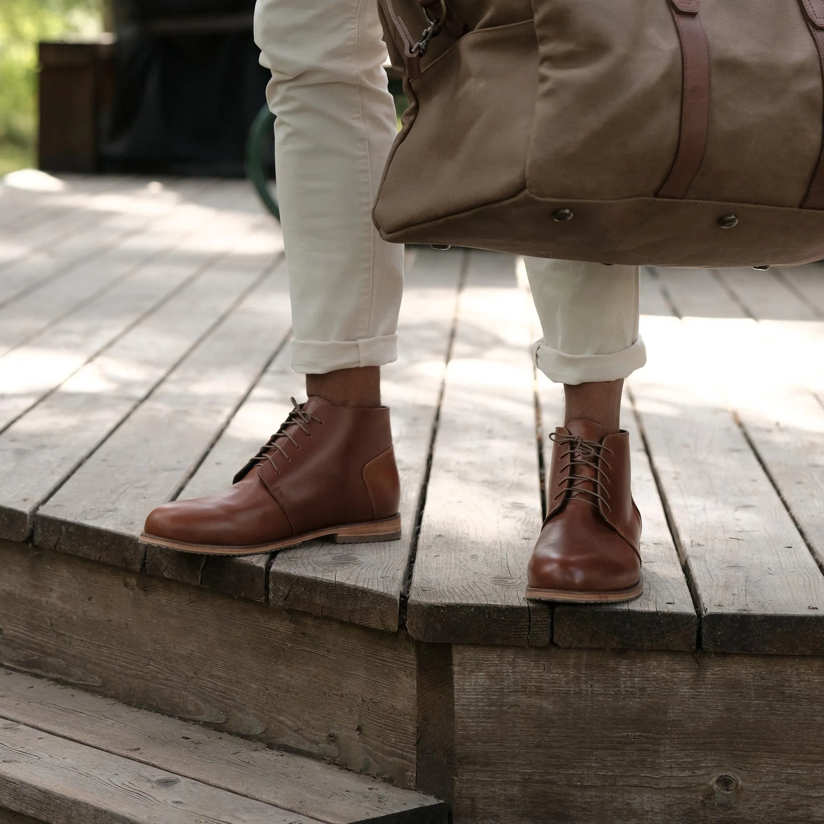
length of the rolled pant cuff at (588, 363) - 12 cm
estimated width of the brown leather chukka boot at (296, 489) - 12 cm
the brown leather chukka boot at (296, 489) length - 29 cm
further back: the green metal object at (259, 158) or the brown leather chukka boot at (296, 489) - the green metal object
